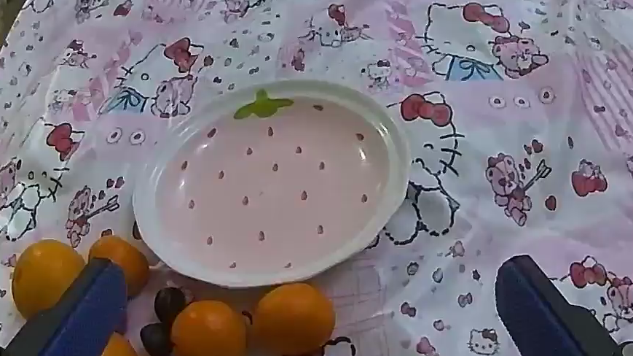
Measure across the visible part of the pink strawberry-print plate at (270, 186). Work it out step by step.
Real size ~ 19.5 cm
Edges: (136, 222), (409, 148)
Size in pixels = sqrt((409 - 136)**2 + (222 - 148)**2) = 283 px
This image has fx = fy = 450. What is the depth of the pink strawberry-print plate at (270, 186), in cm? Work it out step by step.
Distance = focal length * real size / size in pixels = 450 * 19.5 / 283 = 31.0 cm
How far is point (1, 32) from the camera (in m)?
0.745
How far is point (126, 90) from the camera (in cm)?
41.7
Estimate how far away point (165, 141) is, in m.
0.356
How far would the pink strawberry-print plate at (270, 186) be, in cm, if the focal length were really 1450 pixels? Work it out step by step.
Distance = focal length * real size / size in pixels = 1450 * 19.5 / 283 = 99.9 cm
